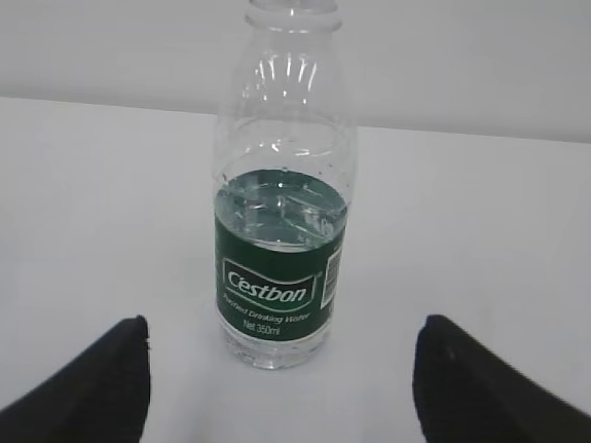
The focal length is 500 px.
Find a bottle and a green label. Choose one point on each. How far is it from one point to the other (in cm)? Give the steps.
Bottle: at (266, 199), depth: about 19.1 cm
Green label: at (275, 295), depth: about 21.0 cm
Difference in the image plane: about 3.9 cm
Depth difference = 21.0 - 19.1 = 1.9 cm
Total distance = sqrt(difference in the image plane^2 + depth difference^2) = sqrt(3.9^2 + 1.9^2) = 4.3 cm
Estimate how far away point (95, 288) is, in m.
0.286
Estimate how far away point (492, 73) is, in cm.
45.4
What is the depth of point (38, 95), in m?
0.500
